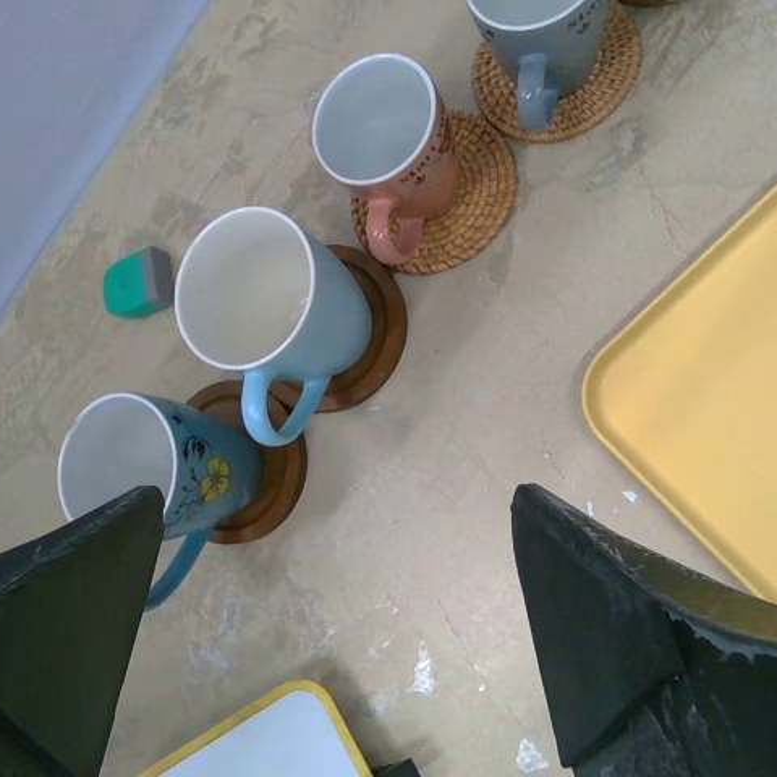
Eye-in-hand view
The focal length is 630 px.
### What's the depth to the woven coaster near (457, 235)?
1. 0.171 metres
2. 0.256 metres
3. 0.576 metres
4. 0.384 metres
4.

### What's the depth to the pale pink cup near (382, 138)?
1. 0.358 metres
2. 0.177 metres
1.

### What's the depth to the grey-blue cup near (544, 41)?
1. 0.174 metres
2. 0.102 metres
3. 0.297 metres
3.

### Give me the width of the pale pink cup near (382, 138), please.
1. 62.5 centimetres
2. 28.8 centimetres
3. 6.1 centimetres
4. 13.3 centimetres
3.

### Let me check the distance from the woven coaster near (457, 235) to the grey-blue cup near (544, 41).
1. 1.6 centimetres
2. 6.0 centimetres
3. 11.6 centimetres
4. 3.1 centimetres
3.

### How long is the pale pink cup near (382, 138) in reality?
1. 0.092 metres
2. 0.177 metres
1.

